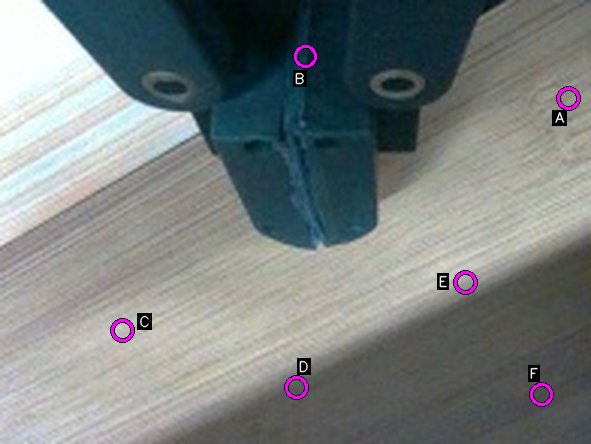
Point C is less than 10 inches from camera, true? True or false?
true
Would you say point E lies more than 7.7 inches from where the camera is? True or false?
false
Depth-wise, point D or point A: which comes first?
Point A sits closer.
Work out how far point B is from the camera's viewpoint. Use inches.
3.1 inches.
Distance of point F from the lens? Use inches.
6.0 inches, roughly.
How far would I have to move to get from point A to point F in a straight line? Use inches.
I get 3.0 inches.
